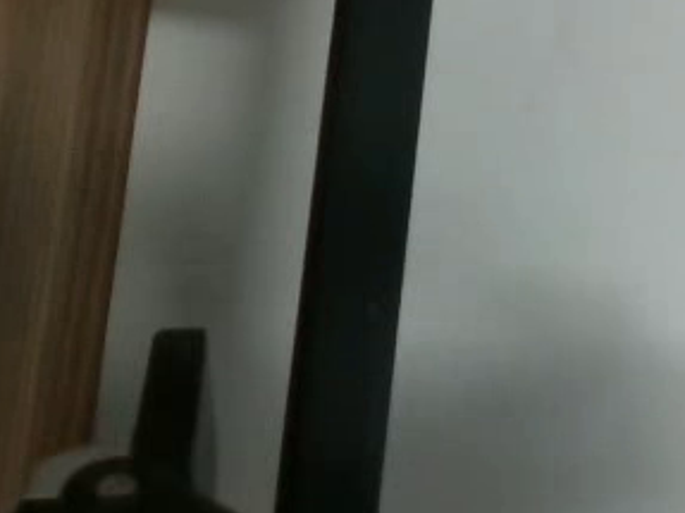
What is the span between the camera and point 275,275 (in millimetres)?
275

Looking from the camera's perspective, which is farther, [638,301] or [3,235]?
[638,301]

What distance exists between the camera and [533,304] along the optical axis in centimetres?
26.9

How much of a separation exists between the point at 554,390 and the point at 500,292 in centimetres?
2.0

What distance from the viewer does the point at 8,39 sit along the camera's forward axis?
0.633ft

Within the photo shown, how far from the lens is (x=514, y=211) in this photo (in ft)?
0.890

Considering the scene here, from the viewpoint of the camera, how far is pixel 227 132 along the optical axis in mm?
279

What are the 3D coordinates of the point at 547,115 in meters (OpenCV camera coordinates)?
(0.039, -0.027, 0.273)

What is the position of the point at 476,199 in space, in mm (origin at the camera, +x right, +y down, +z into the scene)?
(25, -11, 272)

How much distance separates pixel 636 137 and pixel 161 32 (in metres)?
0.094

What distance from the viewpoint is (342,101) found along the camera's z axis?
218 mm

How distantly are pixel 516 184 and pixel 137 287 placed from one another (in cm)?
7.5

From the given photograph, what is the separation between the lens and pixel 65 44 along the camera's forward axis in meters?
0.222

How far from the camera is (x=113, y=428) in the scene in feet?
0.899

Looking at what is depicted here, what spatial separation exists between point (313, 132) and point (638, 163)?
6.1cm

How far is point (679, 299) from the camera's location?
0.876 ft

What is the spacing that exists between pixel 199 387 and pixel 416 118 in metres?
0.069

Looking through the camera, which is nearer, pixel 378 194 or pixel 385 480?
pixel 378 194

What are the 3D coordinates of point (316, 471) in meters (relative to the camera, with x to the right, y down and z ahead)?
(-0.004, 0.031, 0.213)
